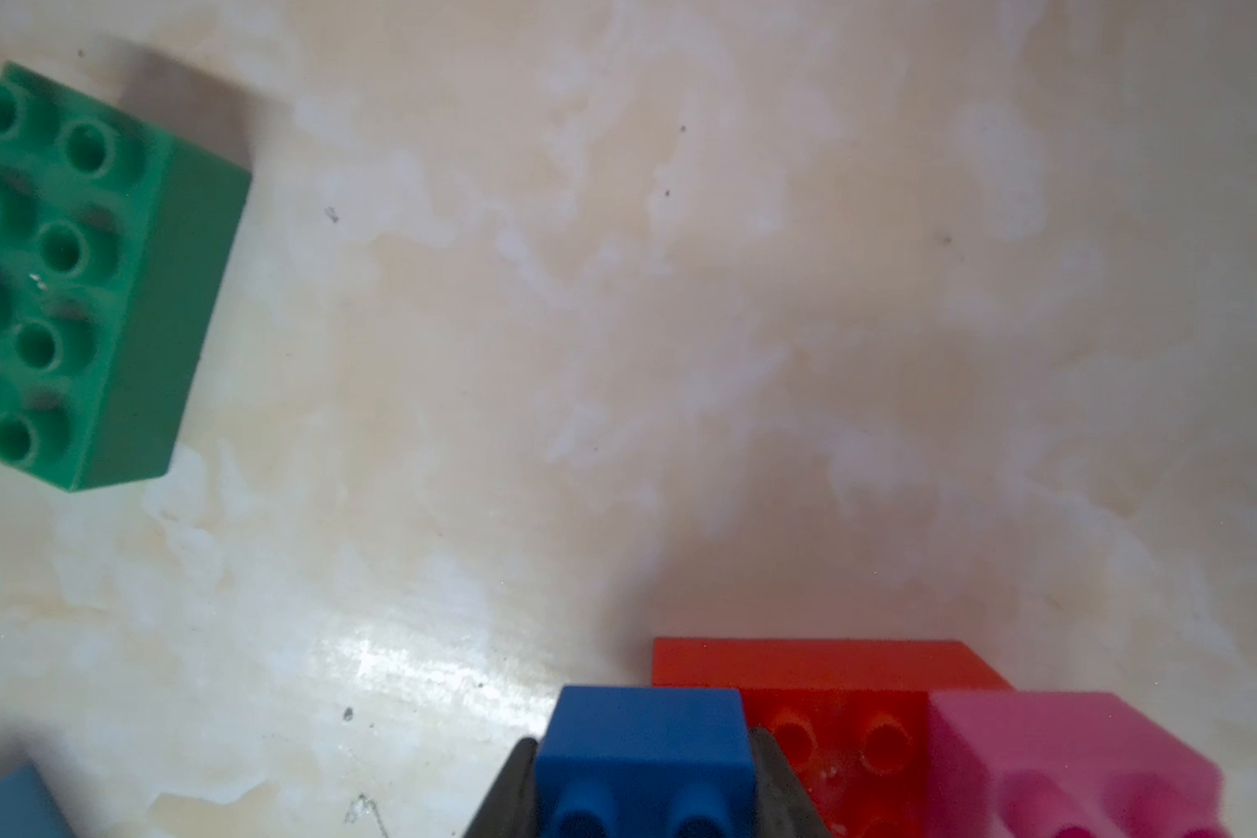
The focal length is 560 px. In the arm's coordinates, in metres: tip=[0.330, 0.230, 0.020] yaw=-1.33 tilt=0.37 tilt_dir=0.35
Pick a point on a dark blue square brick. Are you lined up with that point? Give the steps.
Dark blue square brick: at (646, 824)
Spot straight below the gripper: (652, 772)
Offset right in the picture ≈ 0.000 m
Offset up in the picture ≈ 0.006 m (measured in the arm's xy plane; from this camera angle, the point appears below the landing spot)
Picture right, in the arm's axes = (cos(yaw), sin(yaw)) = (cos(-1.33), sin(-1.33)) = (0.238, -0.971)
Picture up, in the arm's axes = (-sin(yaw), cos(yaw)) = (0.971, 0.238)
Move = offset right · picture right + offset up · picture up = 0.000 · (0.238, -0.971) + 0.006 · (0.971, 0.238) = (0.006, 0.001) m
Target = tip + move = (0.330, 0.230) + (0.006, 0.001) = (0.336, 0.231) m
Length of the move = √(0.006² + 0.001²) = 0.006 m
Lined up (within 0.02 m)? 0.006 < 0.02, so yes
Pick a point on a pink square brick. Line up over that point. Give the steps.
Pink square brick: at (1075, 835)
Spot straight below the gripper: (652, 772)
Offset right in the picture ≈ 0.057 m
Offset up in the picture ≈ 0.007 m (measured in the arm's xy plane; from this camera angle, the point appears below the landing spot)
Picture right, in the arm's axes = (cos(yaw), sin(yaw)) = (cos(-1.33), sin(-1.33)) = (0.238, -0.971)
Picture up, in the arm's axes = (-sin(yaw), cos(yaw)) = (0.971, 0.238)
Move = offset right · picture right + offset up · picture up = 0.057 · (0.238, -0.971) + 0.007 · (0.971, 0.238) = (0.020, -0.054) m
Target = tip + move = (0.330, 0.230) + (0.020, -0.054) = (0.350, 0.176) m
Length of the move = √(0.020² + (-0.054)²) = 0.058 m
Lined up before the move (within 0.02 m)? 0.058 ≥ 0.02, so no
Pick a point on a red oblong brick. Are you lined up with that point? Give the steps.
Red oblong brick: at (824, 670)
Spot straight below the gripper: (652, 772)
Offset right in the picture ≈ 0.030 m
Offset up in the picture ≈ 0.015 m
Picture right, in the arm's axes = (cos(yaw), sin(yaw)) = (cos(-1.33), sin(-1.33)) = (0.238, -0.971)
Picture up, in the arm's axes = (-sin(yaw), cos(yaw)) = (0.971, 0.238)
Move = offset right · picture right + offset up · picture up = 0.030 · (0.238, -0.971) + 0.015 · (0.971, 0.238) = (0.022, -0.026) m
Target = tip + move = (0.330, 0.230) + (0.022, -0.026) = (0.352, 0.204) m
Length of the move = √(0.022² + (-0.026)²) = 0.034 m
Lined up (within 0.02 m)? 0.034 ≥ 0.02, so no
